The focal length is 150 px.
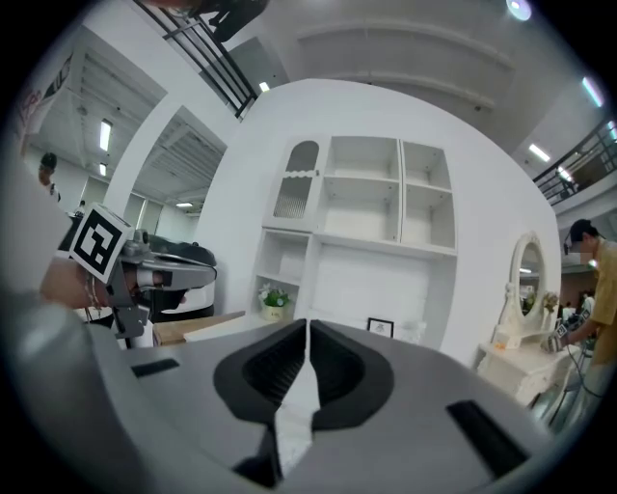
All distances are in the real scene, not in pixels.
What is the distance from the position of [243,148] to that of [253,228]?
104.6 cm

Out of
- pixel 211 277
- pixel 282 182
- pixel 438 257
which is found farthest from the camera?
pixel 282 182

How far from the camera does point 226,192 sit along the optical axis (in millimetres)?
1295

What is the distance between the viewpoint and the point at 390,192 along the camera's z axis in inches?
27.96

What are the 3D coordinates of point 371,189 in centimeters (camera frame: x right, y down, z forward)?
(34.5, -32.0, 73.9)

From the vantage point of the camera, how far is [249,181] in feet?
3.973

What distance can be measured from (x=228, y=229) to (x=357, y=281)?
3.712 feet

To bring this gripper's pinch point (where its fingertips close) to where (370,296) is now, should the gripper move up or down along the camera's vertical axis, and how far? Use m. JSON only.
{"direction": "down", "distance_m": 0.236}

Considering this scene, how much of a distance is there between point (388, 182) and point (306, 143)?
0.552 m

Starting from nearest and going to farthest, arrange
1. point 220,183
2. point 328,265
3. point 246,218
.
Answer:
point 328,265
point 246,218
point 220,183

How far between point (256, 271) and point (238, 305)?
0.505 meters

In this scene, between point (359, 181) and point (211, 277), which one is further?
point (359, 181)

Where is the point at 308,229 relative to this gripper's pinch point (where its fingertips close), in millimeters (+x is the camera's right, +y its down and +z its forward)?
(5, -139, 576)

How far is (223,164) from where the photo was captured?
143.3 centimetres

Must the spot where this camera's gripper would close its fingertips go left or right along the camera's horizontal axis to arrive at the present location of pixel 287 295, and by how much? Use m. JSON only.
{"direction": "left", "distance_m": 0.112}

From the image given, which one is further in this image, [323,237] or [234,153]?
[234,153]

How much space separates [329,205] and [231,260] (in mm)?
886

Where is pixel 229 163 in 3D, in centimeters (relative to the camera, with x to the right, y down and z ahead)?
(-89.8, -94.6, 138.7)

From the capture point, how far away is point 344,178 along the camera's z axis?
2.317ft

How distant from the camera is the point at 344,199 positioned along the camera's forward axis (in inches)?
36.29

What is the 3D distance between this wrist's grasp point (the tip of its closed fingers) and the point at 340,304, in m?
0.803

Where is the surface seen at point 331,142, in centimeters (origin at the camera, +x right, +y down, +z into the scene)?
(13.2, -63.8, 76.5)

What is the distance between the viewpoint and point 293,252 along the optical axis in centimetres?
95.9

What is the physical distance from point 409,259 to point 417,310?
30.9 cm

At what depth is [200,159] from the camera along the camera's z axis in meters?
2.127

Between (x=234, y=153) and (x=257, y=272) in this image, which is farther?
(x=234, y=153)

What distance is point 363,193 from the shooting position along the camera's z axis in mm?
797
